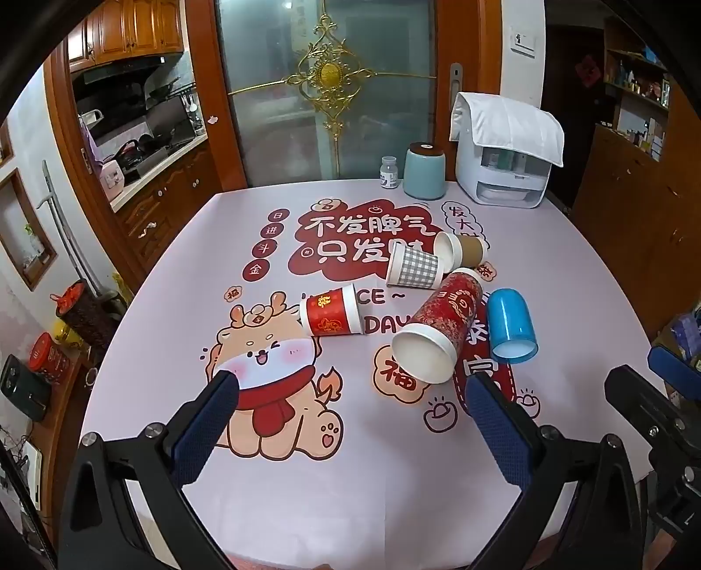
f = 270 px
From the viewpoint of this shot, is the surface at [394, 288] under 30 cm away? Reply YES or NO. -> NO
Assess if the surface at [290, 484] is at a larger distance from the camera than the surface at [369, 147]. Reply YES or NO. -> NO
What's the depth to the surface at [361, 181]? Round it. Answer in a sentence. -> Seen from the camera, the surface at [361, 181] lies at a depth of 76 cm.
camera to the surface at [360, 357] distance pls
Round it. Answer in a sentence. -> Seen from the camera, the surface at [360, 357] lies at a depth of 37 cm.
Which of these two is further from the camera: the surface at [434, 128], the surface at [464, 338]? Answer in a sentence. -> Of the surface at [434, 128] and the surface at [464, 338], the one farther from the camera is the surface at [434, 128].
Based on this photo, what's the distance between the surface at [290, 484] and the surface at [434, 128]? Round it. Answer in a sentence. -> As the crow flies, the surface at [290, 484] to the surface at [434, 128] is 90 cm.
